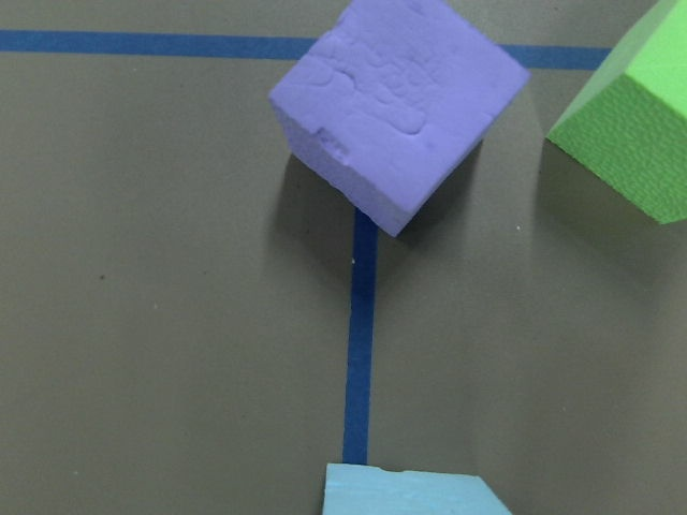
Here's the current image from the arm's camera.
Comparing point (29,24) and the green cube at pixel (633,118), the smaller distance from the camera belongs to the green cube at pixel (633,118).
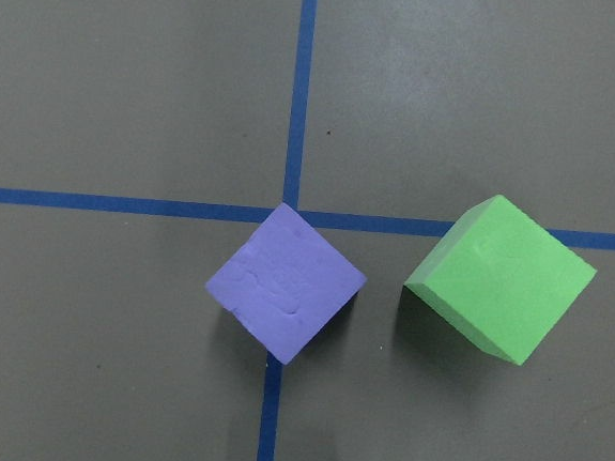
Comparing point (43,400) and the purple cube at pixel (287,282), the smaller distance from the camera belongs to the purple cube at pixel (287,282).
